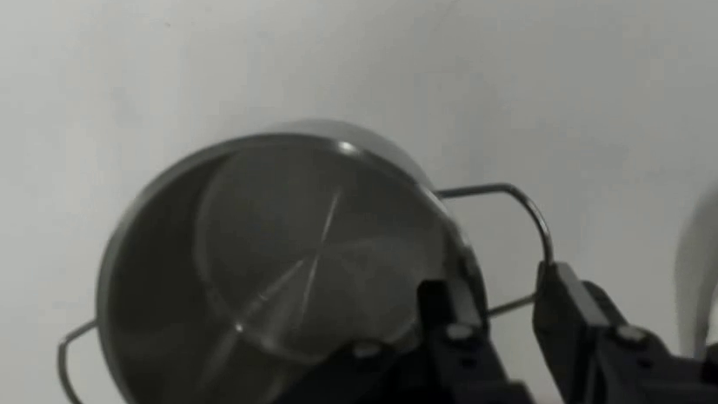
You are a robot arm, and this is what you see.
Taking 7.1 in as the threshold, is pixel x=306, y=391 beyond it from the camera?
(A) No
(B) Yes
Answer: (A)
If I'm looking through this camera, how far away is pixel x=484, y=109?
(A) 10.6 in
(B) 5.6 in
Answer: (A)
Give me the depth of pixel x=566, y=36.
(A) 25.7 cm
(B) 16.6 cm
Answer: (A)
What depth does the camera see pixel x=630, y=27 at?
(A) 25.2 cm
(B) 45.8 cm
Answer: (A)
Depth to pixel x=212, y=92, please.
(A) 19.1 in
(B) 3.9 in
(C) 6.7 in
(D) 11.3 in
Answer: (D)
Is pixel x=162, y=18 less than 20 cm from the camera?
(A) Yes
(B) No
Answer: (B)
